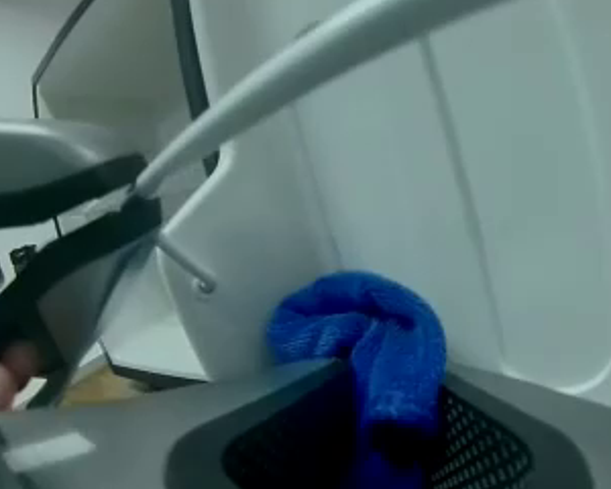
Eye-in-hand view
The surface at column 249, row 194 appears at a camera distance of 0.117 m.
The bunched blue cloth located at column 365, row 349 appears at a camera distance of 0.102 m.
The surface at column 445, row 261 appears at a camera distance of 0.095 m.
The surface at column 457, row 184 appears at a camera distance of 0.083 m.
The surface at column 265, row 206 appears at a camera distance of 0.119 m.
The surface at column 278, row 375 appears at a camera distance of 0.095 m.
